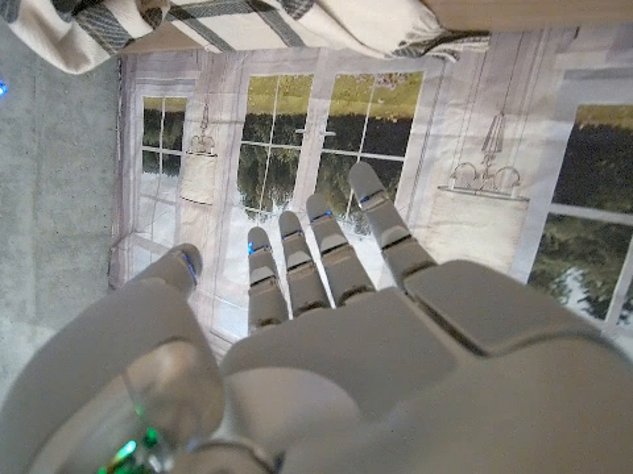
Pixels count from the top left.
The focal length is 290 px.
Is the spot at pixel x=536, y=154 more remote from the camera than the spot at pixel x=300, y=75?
No.

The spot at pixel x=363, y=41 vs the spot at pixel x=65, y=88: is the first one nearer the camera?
Yes.

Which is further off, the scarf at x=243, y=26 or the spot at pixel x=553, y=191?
The scarf at x=243, y=26.

